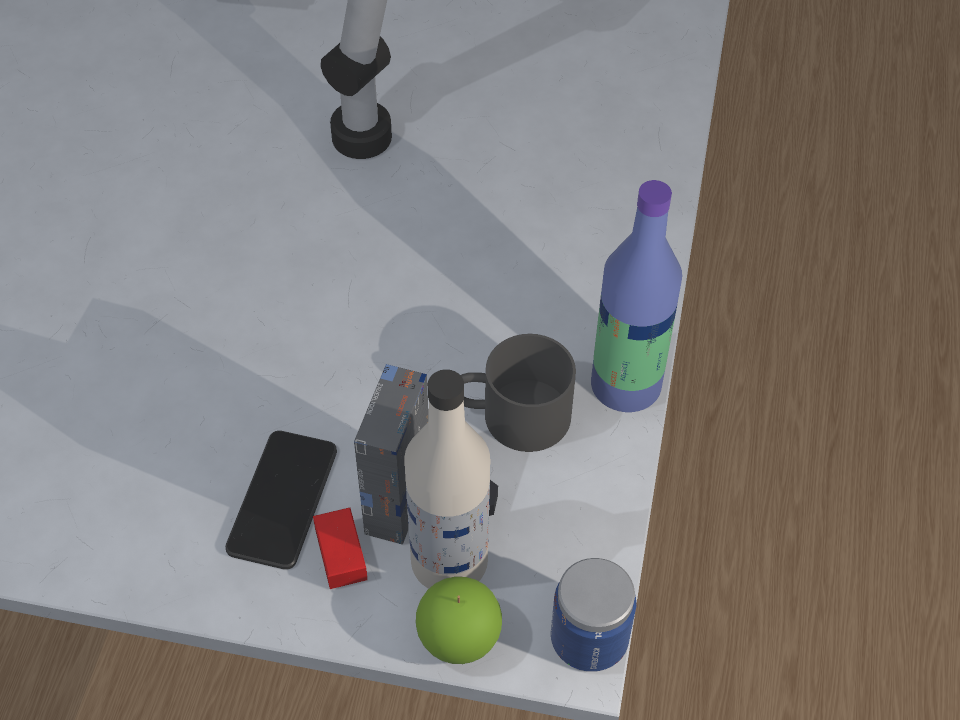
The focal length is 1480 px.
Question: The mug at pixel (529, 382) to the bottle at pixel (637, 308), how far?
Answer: 0.7 feet.

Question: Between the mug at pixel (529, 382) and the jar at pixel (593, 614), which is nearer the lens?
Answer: The jar.

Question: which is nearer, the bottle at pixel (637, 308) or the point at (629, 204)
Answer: The bottle at pixel (637, 308).

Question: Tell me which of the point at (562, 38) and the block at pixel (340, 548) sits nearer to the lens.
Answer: The block at pixel (340, 548).

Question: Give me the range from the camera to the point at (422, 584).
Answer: 4.7 feet.

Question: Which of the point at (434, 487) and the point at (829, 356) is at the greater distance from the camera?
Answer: The point at (829, 356).

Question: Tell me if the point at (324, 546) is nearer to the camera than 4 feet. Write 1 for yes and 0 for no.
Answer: 0

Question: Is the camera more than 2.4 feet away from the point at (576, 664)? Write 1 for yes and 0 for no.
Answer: 1

